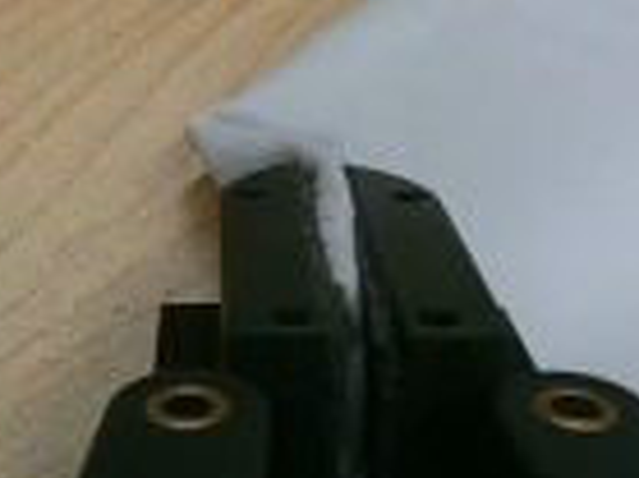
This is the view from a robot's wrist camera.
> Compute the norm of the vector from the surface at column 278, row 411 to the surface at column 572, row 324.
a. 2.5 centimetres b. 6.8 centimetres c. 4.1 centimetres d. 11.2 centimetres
c. 4.1 centimetres
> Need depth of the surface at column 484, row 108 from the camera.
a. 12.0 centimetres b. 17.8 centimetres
a. 12.0 centimetres
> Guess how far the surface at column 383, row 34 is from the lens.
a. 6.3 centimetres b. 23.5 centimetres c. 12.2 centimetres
c. 12.2 centimetres
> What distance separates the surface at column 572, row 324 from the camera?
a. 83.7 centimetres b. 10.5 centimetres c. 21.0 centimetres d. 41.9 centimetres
b. 10.5 centimetres
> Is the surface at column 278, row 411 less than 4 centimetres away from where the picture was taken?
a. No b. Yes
a. No
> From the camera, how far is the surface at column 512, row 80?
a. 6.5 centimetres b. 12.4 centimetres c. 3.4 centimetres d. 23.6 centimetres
b. 12.4 centimetres
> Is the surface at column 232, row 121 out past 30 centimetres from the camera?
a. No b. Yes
a. No
